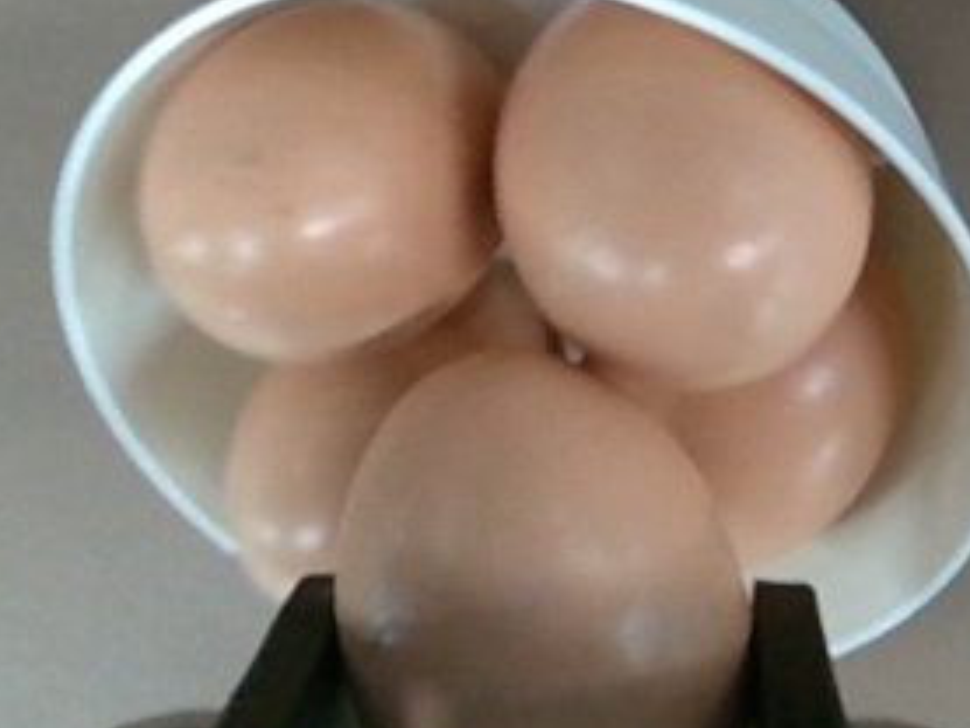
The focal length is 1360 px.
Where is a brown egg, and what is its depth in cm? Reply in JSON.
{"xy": [541, 593], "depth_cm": 13.0}
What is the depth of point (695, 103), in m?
0.136
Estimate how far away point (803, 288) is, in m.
0.139
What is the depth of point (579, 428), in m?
0.140
